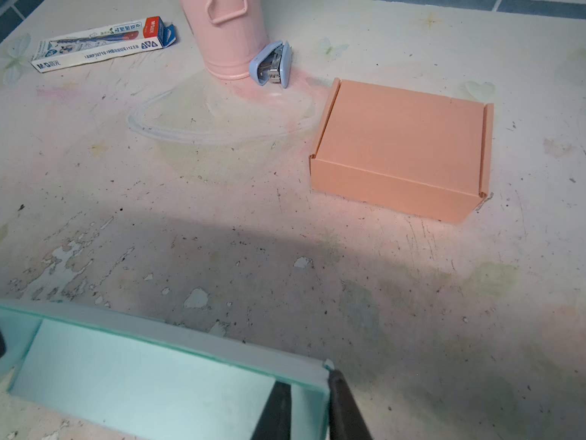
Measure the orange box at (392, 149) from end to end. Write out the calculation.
Physical size ≈ 15.3 cm
Endpoints: (315, 137), (489, 166)
Size in pixels = √((489 − 315)² + (166 − 137)²) = 176 px
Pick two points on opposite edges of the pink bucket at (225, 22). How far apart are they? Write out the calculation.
Physical size ≈ 8.9 cm
Endpoints: (196, 39), (268, 39)
Size in pixels = 268 − 196 = 72 px
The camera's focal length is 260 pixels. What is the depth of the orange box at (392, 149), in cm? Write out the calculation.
Depth = focal length × physical size / size in pixels = 260 × 15.3 / 176 = 22.6 cm
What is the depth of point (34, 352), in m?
0.12
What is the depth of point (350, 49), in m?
0.35
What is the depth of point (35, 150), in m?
0.32
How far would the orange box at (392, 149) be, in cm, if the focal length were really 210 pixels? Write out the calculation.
Depth = focal length × physical size / size in pixels = 210 × 15.3 / 176 = 18.3 cm
